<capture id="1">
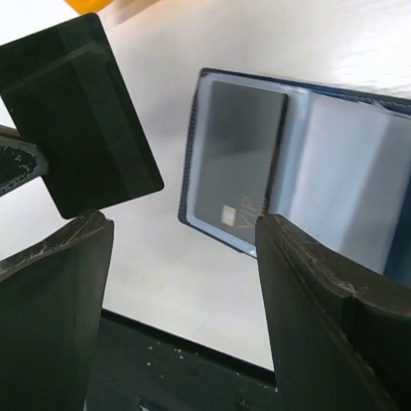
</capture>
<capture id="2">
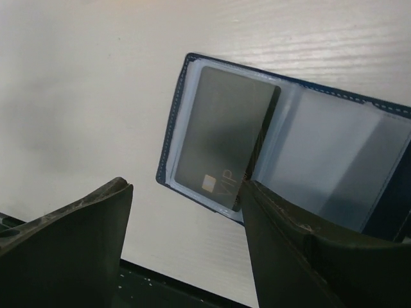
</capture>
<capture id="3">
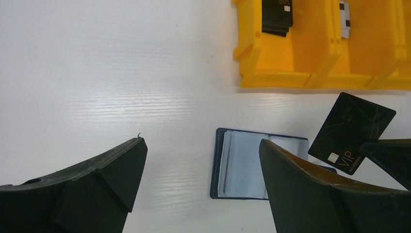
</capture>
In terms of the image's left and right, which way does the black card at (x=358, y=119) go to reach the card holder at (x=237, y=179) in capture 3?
Left.

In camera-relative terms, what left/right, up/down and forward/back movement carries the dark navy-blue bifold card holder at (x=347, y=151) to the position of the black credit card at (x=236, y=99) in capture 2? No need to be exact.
Left 57 mm, up 33 mm, forward 28 mm.

